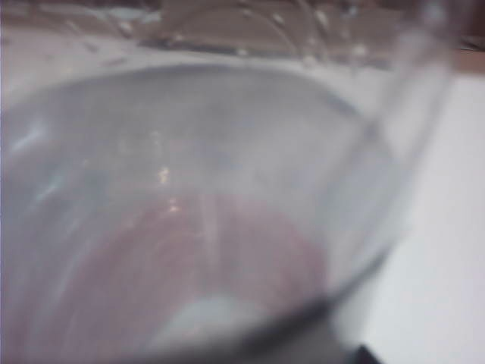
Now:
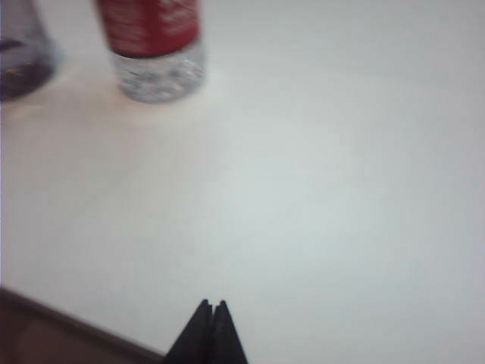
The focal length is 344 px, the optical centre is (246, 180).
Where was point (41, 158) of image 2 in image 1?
out of view
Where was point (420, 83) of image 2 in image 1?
out of view
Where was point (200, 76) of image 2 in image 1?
out of view
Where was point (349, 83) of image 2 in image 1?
out of view
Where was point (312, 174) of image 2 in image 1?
out of view
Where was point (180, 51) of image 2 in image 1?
out of view
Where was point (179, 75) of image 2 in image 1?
out of view
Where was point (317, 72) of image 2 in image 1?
out of view
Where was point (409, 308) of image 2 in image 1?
out of view
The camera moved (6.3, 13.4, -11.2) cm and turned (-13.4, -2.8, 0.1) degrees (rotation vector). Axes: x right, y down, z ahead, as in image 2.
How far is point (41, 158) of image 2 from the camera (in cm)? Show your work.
Match in image 1: out of view, so can't triangulate
Estimated depth ≈ 20.8 cm
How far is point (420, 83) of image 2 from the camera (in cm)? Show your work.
Match in image 1: out of view, so can't triangulate
Estimated depth ≈ 24.5 cm
